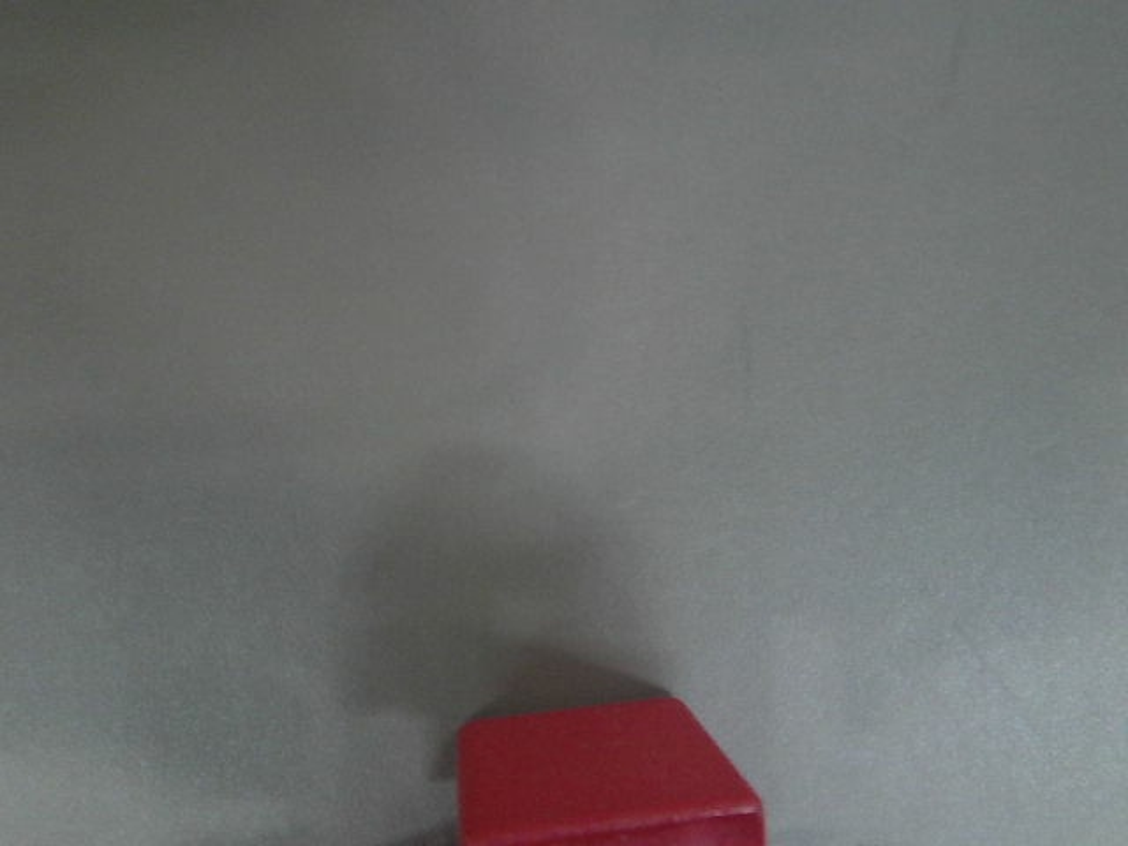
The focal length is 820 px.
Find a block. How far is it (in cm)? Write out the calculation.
Pixel: (600, 785)
Endpoints: (457, 771), (739, 771)
Size in pixels = 739 − 457 = 282 px
Real size ≈ 5.0 cm
Depth = focal length × real size ÷ size in pixels = 820 × 5.0 ÷ 282 = 14.5 cm
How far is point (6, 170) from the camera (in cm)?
16.1
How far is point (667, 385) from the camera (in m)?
0.181
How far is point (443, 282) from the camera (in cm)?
17.3
